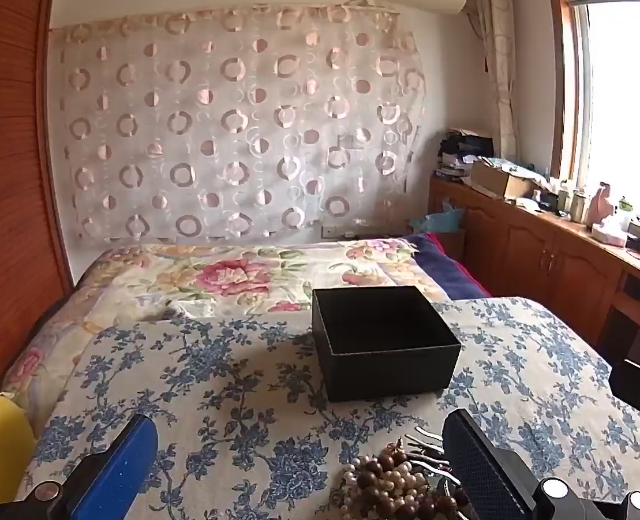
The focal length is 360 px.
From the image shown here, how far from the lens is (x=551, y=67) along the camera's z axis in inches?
61.11

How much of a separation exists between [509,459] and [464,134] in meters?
2.338

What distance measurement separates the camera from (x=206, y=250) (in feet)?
4.728

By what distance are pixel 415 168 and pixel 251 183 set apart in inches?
42.31

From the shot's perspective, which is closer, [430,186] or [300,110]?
[300,110]

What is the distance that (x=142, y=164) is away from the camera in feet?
6.188

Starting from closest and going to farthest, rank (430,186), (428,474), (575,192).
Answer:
1. (428,474)
2. (575,192)
3. (430,186)

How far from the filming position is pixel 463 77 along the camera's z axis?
6.942ft

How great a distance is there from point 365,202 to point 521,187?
0.995m

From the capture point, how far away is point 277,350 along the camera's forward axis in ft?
1.263

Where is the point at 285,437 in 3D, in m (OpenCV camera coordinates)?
(-0.028, 0.147, 0.269)

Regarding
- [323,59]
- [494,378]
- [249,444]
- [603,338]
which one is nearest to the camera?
[249,444]

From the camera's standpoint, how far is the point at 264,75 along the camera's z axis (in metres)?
1.882

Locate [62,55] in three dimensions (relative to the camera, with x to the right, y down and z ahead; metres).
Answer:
(-1.516, -1.348, 1.478)

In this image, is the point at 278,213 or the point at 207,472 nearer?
the point at 207,472

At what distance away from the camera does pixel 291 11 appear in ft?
5.789

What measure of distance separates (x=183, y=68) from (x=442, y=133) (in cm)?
169.4

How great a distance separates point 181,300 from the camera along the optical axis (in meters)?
1.054

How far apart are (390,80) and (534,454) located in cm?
223.4

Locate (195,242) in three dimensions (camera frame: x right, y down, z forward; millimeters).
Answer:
(-775, -127, 2132)

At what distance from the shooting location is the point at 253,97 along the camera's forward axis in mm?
1915

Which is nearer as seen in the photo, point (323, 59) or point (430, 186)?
point (323, 59)

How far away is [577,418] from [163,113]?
2195 millimetres
